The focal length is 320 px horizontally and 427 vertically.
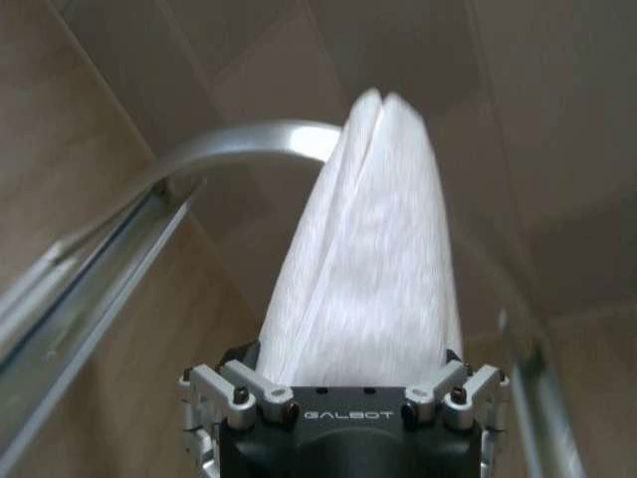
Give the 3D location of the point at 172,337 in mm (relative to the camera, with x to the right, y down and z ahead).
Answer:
(-423, 198, 899)

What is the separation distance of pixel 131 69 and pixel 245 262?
51.5 cm

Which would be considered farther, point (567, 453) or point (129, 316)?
point (129, 316)

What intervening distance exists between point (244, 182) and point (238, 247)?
0.19 metres

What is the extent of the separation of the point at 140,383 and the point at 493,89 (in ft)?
3.23

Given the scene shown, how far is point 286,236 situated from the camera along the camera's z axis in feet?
3.23

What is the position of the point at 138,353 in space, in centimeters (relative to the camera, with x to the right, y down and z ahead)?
(-46.9, 21.0, 81.1)

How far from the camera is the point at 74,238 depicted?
0.66 m

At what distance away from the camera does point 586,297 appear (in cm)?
89.5

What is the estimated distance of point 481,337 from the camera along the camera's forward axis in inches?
39.72

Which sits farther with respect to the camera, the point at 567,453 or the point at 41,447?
the point at 41,447

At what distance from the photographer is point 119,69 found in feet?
2.80

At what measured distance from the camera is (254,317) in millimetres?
1169

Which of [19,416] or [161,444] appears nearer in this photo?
[19,416]

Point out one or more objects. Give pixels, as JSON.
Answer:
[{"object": "white towel", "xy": [363, 258]}]

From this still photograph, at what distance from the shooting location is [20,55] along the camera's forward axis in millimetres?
740

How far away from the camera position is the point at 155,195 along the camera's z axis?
52.2 centimetres

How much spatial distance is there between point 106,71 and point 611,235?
1350mm
